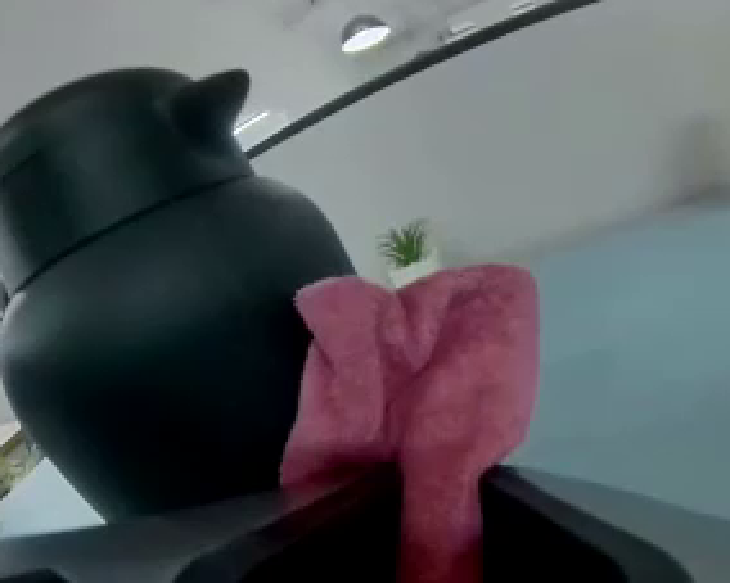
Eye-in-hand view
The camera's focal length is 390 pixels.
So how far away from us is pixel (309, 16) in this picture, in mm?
4450 mm
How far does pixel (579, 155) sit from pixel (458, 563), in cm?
40.8 cm
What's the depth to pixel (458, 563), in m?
0.085 m
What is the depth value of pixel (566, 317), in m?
0.270 m
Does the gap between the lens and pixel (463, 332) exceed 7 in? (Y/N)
N
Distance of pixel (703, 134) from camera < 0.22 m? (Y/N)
N
